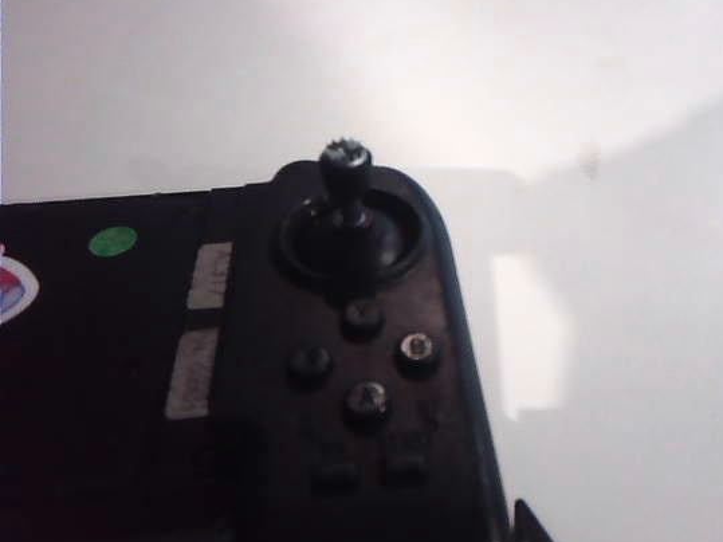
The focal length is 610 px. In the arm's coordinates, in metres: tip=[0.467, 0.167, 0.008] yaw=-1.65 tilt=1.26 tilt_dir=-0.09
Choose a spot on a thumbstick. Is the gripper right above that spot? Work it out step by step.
Thumbstick: at (344, 163)
Spot straight below the gripper: (380, 506)
Gap right in the image ≈ -0.009 m
Gap up in the image ≈ 0.049 m
Image right, in the arm's axes = (cos(yaw), sin(yaw)) = (cos(-1.65), sin(-1.65)) = (-0.079, -0.997)
Image up, in the arm's axes = (-sin(yaw), cos(yaw)) = (0.997, -0.079)
Move = gap right · image right + gap up · image up = -0.009 · (-0.079, -0.997) + 0.049 · (0.997, -0.079) = (0.050, 0.005) m
New position = tip + move = (0.467, 0.167) + (0.050, 0.005) = (0.517, 0.172) m
Distance to move = √(0.050² + 0.005²) = 0.050 m
Lined up (within 0.02 m)? 0.050 ≥ 0.02, so no
